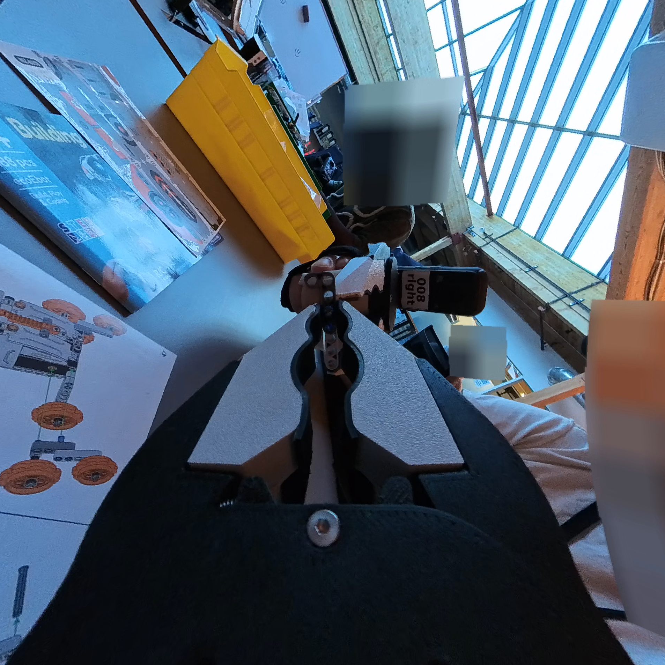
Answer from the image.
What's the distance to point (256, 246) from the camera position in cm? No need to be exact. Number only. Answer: 42
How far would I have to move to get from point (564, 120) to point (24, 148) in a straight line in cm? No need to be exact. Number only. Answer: 713
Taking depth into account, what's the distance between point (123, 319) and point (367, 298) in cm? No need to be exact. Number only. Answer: 18
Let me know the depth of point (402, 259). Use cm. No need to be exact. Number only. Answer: 151
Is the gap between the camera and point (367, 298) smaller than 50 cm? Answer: Yes
